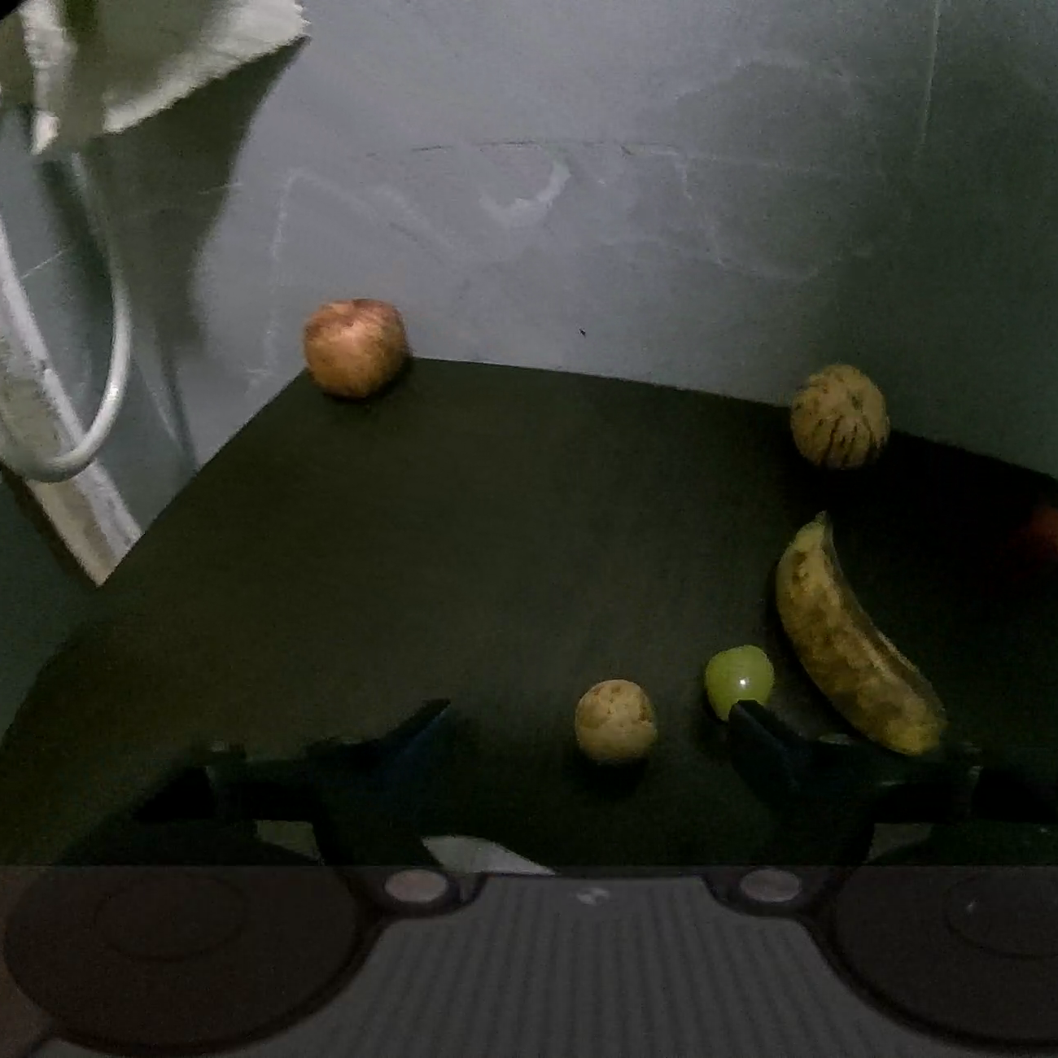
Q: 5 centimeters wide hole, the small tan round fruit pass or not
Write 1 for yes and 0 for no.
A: 1
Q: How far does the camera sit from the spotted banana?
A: 19.3 centimeters
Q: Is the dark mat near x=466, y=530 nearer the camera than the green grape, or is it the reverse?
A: The green grape
